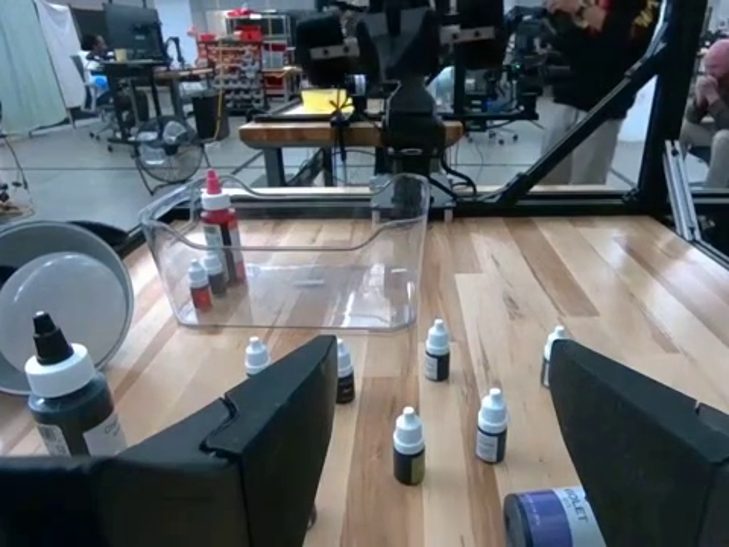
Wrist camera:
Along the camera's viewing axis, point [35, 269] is 37.6 cm out.
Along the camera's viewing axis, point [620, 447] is 7.4 cm out.
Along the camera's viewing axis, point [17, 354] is 37.5 cm out.
